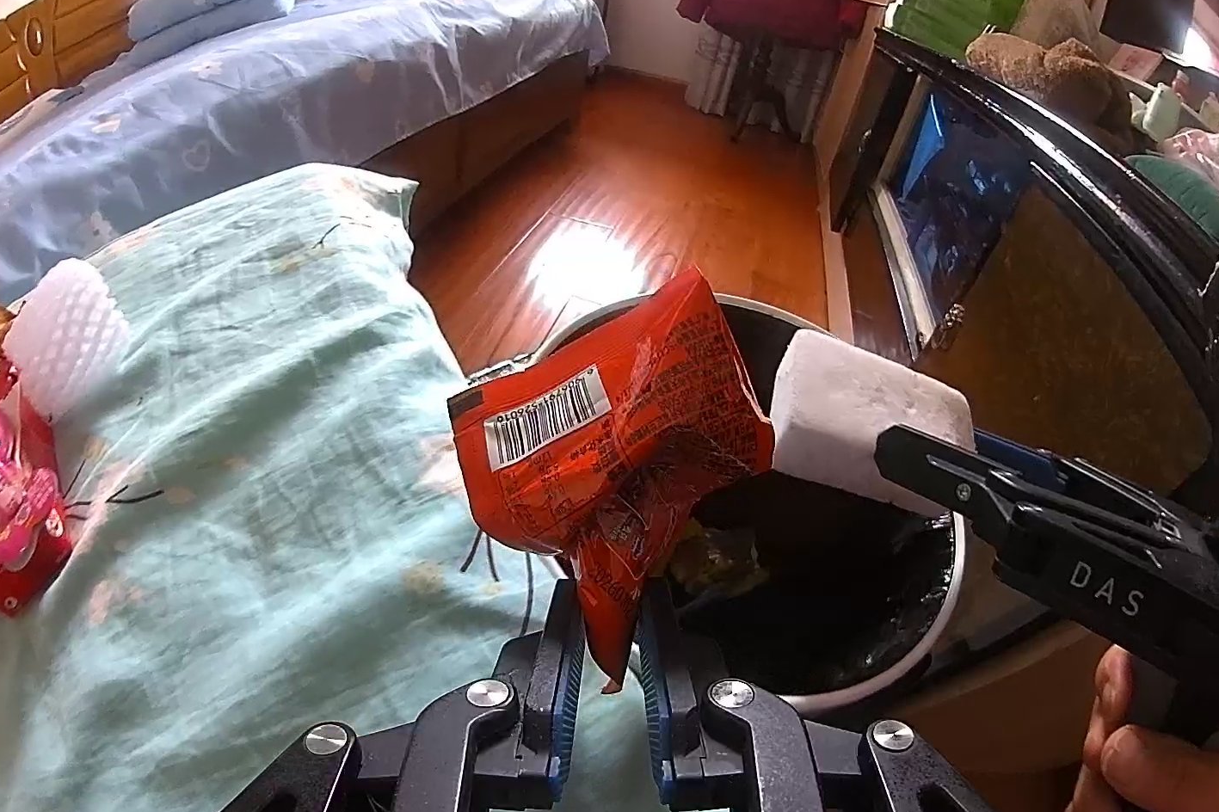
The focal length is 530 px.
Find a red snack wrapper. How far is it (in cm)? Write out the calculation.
Location: (589, 455)
Edges: (519, 549), (763, 416)
Size in the image = √((763 - 519)² + (549 - 416)²) = 278 px
Physical size ≈ 5.6 cm
Distance from the camera = focal length · physical size / size in the image = 530 · 5.6 / 278 = 10.7 cm
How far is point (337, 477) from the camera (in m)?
0.147
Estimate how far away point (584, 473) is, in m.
0.100
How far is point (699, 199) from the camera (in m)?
1.314
